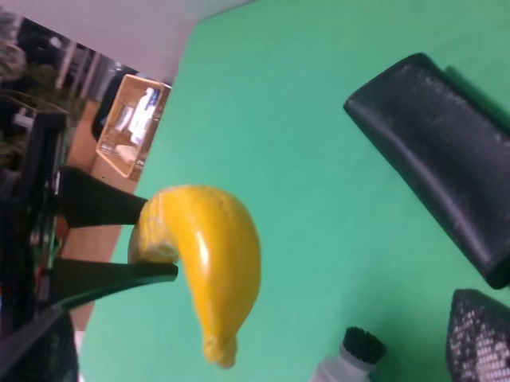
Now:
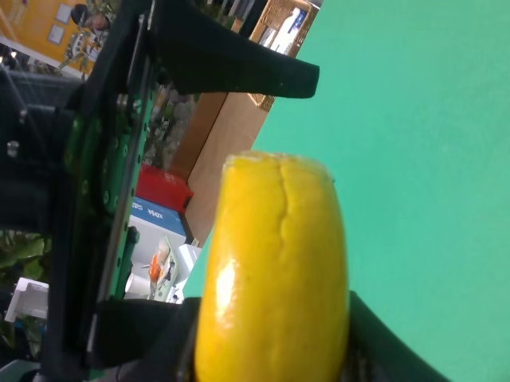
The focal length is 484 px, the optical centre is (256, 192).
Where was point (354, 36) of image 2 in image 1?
[202, 109]
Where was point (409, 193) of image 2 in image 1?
[260, 221]
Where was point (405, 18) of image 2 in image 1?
[238, 93]
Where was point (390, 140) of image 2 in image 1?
[241, 184]
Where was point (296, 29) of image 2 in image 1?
[153, 106]
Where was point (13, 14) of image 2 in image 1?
out of view
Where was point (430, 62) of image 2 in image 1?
[260, 124]
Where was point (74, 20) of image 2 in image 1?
out of view
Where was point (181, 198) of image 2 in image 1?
hidden
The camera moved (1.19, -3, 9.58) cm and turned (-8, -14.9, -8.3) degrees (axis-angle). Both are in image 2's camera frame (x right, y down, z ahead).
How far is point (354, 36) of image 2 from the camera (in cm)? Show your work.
Match in image 1: (202, 109)
Lens distortion: small
Corrected for the turn = (202, 109) rotated by (8, 14.9, 8.3) degrees = (347, 38)
Shift in x = 347 - 354 = -7 px, too small to triangulate
Depth by eye: about 55.0 cm
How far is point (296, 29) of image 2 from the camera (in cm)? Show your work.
Match in image 1: (153, 106)
Lens distortion: small
Corrected for the turn = (153, 106) rotated by (8, 14.9, 8.3) degrees = (297, 31)
Shift in y = 31 - 29 = 2 px, too small to triangulate
Depth by eye: about 132.2 cm
